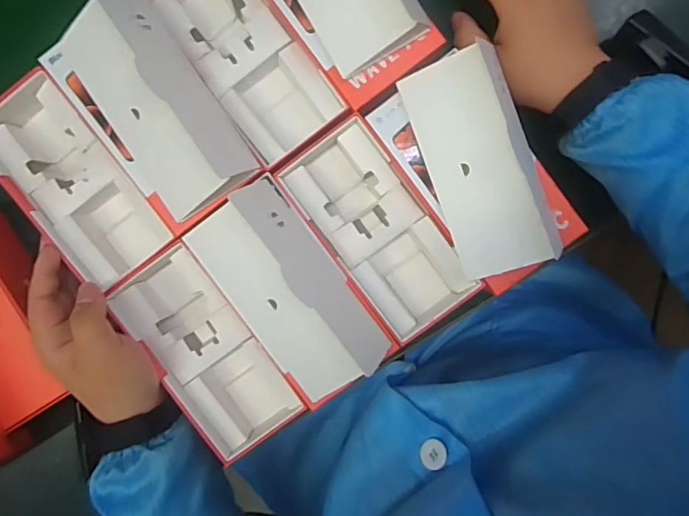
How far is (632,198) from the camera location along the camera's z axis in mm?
391

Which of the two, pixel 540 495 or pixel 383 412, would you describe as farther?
pixel 383 412

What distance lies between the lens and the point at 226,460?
413 mm

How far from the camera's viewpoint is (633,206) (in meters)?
0.396

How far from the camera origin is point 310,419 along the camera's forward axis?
1.793 feet

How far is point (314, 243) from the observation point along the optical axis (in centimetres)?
38.8

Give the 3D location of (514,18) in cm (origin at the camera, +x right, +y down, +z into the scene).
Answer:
(13.2, -18.7, 37.9)

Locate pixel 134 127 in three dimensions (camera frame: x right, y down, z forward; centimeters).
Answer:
(-16.3, -10.2, 37.8)

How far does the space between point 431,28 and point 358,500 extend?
1.211ft

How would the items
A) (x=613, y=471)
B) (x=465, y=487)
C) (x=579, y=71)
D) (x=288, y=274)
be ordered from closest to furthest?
(x=613, y=471)
(x=465, y=487)
(x=288, y=274)
(x=579, y=71)

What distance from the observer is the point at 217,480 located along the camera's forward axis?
1.362 feet

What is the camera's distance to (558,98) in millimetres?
389

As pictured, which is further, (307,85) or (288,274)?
(307,85)

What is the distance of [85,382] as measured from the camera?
37.3 cm

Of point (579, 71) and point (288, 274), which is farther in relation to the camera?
point (579, 71)

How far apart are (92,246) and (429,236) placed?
0.971ft

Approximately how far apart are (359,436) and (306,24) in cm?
32.6

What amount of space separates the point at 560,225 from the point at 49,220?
42.7 centimetres

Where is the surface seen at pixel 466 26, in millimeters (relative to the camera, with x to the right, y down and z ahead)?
(104, -197, 414)

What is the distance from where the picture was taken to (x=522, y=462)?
283mm

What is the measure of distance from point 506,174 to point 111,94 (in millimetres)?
307

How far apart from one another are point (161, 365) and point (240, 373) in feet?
0.238

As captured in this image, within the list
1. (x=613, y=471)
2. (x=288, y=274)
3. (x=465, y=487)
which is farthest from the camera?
(x=288, y=274)
